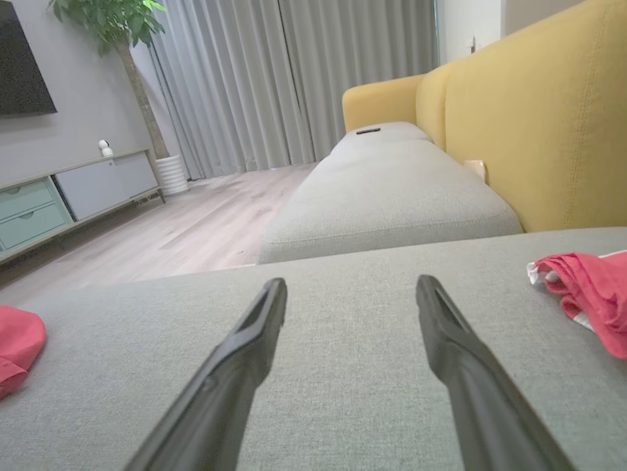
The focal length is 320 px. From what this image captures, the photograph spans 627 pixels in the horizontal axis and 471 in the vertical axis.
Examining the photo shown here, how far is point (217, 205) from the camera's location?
8.758 ft

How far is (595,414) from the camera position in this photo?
166 millimetres

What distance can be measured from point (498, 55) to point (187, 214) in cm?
232.6

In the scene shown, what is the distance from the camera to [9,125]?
7.587 feet

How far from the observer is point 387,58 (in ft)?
10.975

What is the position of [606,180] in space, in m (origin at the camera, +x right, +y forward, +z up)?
(0.463, 0.463, 0.089)

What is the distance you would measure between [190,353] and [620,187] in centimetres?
64.7

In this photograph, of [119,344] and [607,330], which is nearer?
[607,330]

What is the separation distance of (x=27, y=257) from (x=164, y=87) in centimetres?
241.0

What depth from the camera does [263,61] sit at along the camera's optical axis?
3.580 meters

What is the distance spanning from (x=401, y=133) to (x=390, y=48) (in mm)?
2030

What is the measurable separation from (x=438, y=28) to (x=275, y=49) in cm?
162.3

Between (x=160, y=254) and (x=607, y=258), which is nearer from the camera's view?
(x=607, y=258)

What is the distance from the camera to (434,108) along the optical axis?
1629 millimetres

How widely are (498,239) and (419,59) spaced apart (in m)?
3.473

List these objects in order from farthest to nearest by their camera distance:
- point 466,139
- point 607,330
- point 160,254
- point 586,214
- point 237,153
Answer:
point 237,153 → point 160,254 → point 466,139 → point 586,214 → point 607,330

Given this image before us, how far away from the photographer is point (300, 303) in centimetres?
34.3

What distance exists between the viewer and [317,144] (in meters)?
3.798

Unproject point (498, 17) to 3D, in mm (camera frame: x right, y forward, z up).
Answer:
(889, 1516, 1053)

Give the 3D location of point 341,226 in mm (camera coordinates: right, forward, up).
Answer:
(60, 671, 19)

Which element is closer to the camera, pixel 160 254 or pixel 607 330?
pixel 607 330

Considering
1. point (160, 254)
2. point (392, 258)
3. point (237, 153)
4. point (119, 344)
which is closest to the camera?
point (119, 344)

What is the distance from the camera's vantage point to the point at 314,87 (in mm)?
3592
